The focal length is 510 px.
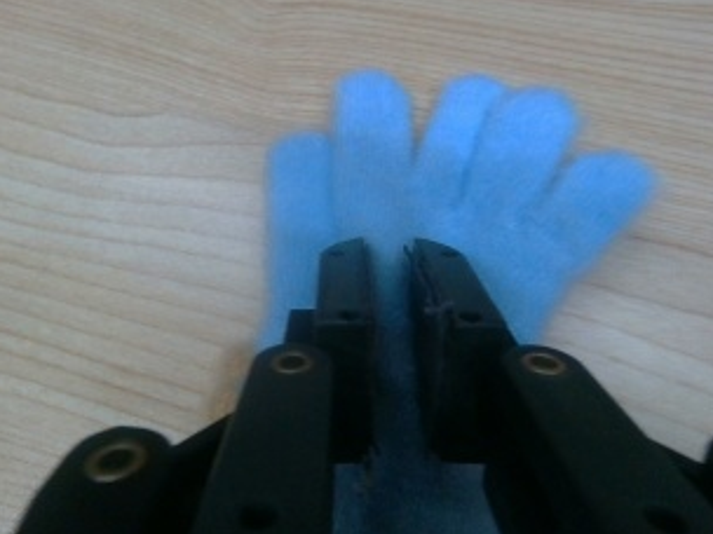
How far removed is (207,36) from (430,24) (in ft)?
0.217

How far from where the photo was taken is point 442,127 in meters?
0.108

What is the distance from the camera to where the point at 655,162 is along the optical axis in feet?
0.426

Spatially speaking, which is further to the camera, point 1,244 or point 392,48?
point 392,48

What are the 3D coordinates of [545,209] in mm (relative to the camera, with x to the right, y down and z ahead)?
(36, -11, 98)

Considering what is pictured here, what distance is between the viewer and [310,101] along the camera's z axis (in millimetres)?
139

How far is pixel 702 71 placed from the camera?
140 mm

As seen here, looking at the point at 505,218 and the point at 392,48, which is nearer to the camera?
the point at 505,218

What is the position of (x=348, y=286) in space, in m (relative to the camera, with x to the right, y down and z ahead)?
(-0.001, 0.003, 0.079)

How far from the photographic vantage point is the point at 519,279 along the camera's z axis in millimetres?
93

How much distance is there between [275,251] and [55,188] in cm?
6.8

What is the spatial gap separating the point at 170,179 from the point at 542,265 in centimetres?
9.3

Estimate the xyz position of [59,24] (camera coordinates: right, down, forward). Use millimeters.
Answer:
(-92, -75, 153)

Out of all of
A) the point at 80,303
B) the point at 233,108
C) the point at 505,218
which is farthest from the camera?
the point at 233,108

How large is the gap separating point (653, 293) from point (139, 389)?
0.384 ft

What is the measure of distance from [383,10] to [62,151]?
0.330 ft

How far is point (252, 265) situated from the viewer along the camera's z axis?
0.121 m

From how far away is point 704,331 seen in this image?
114mm

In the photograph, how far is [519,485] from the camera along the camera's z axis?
2.42 inches

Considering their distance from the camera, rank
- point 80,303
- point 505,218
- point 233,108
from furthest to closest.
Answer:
point 233,108 > point 80,303 > point 505,218

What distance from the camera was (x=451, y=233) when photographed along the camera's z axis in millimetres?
98

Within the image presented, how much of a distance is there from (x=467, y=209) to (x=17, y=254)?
4.31 inches

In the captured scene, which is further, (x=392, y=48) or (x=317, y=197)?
(x=392, y=48)
